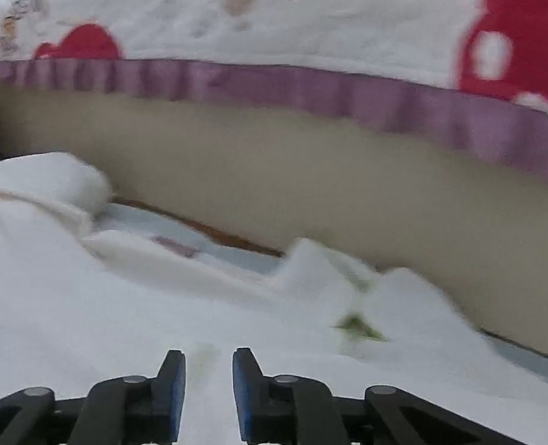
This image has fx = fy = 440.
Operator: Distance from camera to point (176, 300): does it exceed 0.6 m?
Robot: no
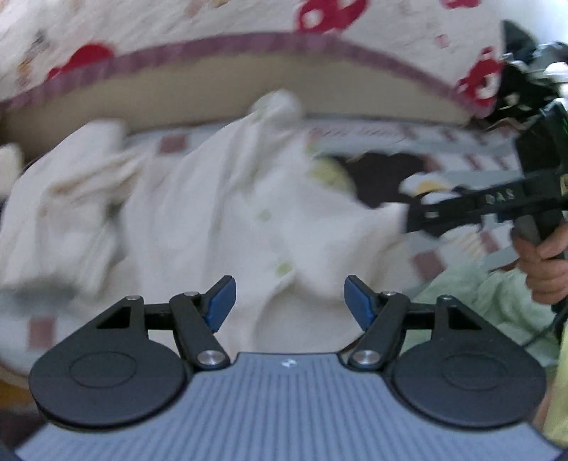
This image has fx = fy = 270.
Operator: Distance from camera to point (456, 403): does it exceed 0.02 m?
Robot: yes
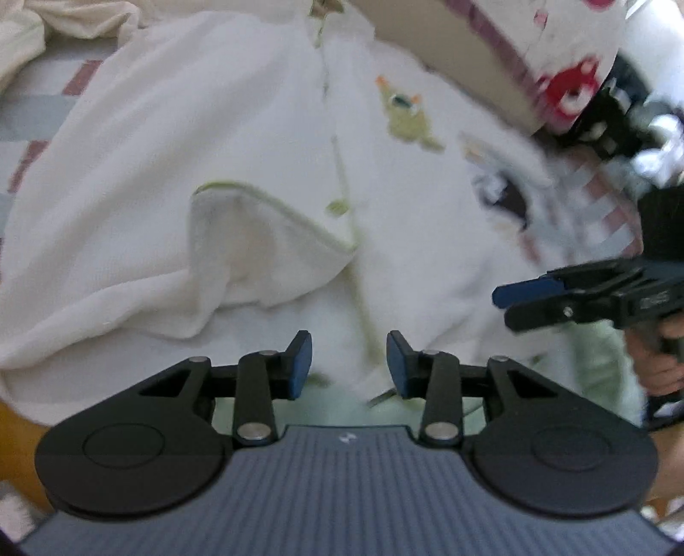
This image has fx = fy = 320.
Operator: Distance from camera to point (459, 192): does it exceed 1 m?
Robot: no
